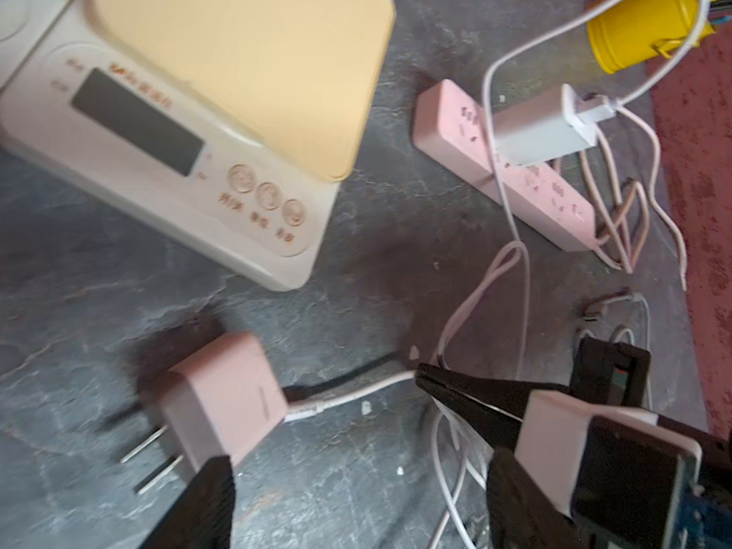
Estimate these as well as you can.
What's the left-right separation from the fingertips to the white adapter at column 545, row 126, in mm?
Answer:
123 to the right
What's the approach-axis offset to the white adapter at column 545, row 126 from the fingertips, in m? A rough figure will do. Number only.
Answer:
0.22
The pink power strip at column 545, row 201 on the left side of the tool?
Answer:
No
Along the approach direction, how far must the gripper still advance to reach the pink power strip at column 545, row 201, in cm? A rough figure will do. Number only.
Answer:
27
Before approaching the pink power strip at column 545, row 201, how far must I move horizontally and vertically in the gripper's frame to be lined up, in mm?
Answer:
154 to the right; 62 down
